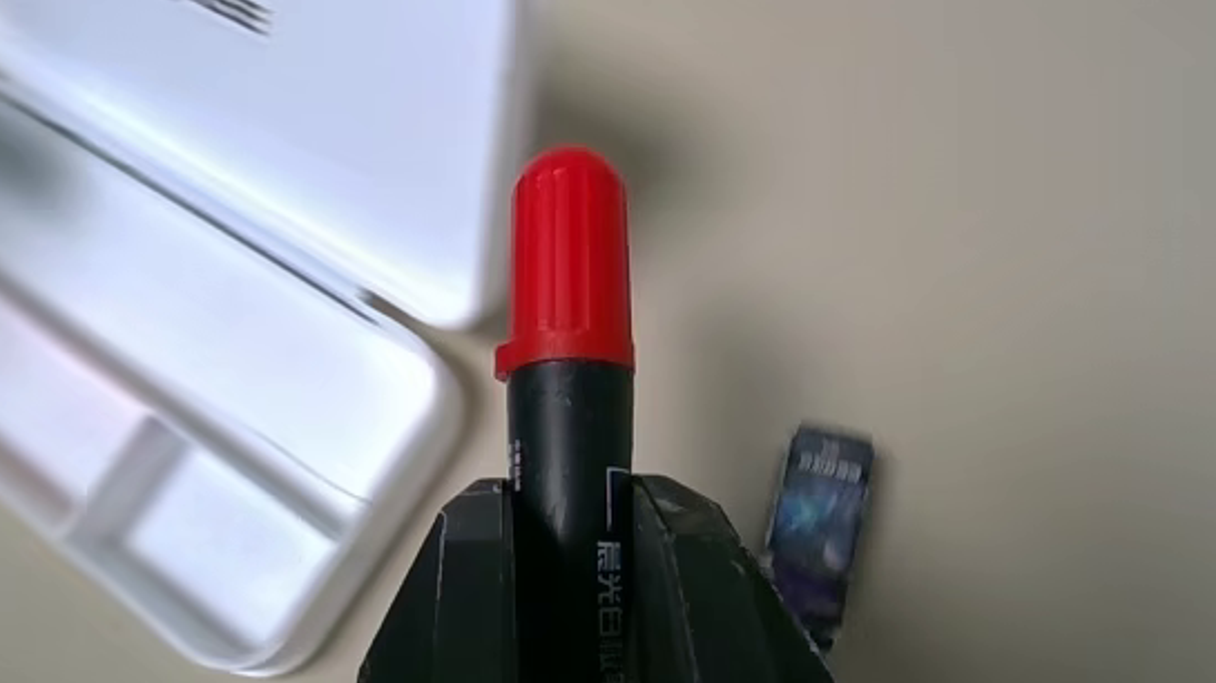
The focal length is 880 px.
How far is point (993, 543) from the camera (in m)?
0.185
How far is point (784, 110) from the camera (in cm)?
22.0
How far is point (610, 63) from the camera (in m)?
0.235
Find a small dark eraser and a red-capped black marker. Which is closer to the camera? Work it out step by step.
Small dark eraser: pixel (822, 525), depth ≈ 18.6 cm
Red-capped black marker: pixel (574, 416), depth ≈ 11.7 cm
Depths: 11.7 < 18.6
Closer to the camera: red-capped black marker
